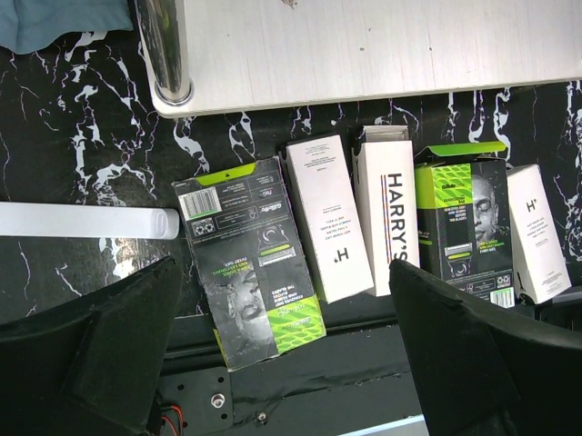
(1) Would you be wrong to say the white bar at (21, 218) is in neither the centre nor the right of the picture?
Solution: No.
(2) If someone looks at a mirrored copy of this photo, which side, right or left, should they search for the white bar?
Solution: Right.
